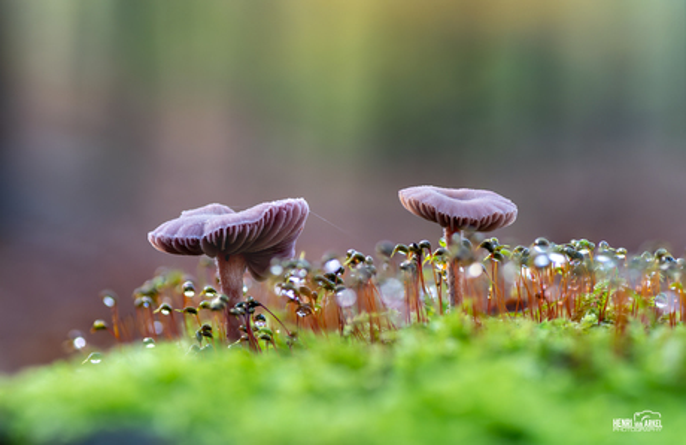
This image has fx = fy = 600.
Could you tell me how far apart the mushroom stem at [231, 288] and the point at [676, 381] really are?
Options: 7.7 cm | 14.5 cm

7.7 cm

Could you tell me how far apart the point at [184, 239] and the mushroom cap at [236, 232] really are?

0.9 cm

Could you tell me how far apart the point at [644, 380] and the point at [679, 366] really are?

0.4 cm

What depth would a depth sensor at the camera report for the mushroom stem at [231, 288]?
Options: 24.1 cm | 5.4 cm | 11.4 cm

11.4 cm

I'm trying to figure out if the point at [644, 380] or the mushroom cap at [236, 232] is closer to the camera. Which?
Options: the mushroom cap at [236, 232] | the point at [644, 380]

the point at [644, 380]

